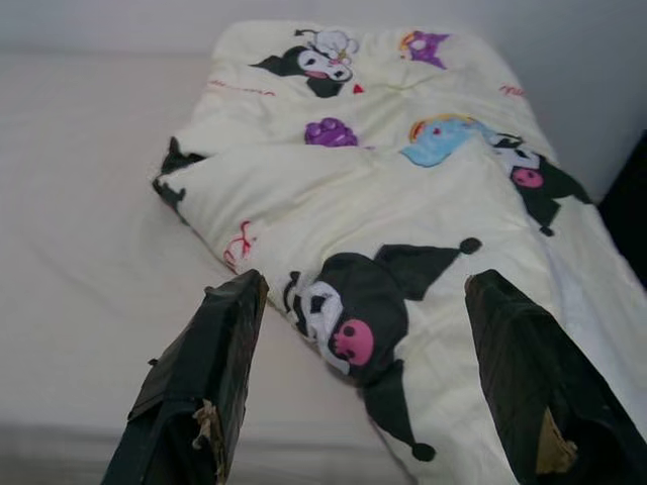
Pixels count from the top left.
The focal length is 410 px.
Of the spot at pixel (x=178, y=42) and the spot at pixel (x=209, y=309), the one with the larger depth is the spot at pixel (x=178, y=42).
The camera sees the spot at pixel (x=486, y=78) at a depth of 0.78 m.
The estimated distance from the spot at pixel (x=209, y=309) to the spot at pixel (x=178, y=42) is 1.01 m.
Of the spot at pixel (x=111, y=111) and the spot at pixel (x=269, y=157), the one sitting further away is the spot at pixel (x=111, y=111).
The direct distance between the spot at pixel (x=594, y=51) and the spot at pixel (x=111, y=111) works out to 1.01 m.
